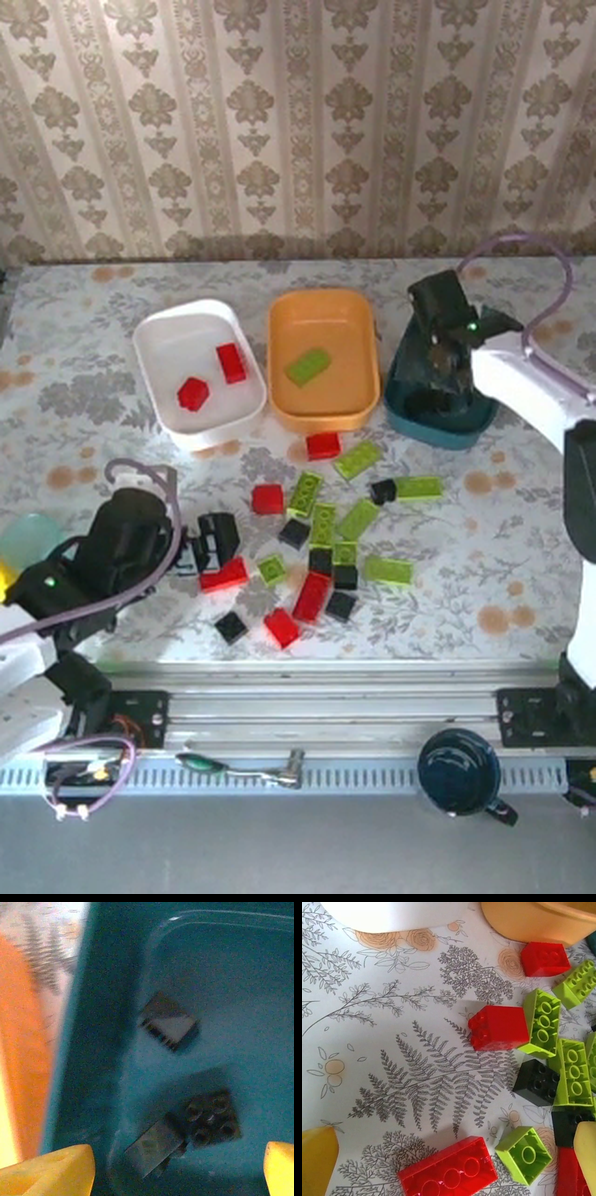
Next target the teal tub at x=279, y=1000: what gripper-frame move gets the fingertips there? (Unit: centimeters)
7.1 to the right / 3.4 up / 10.7 forward
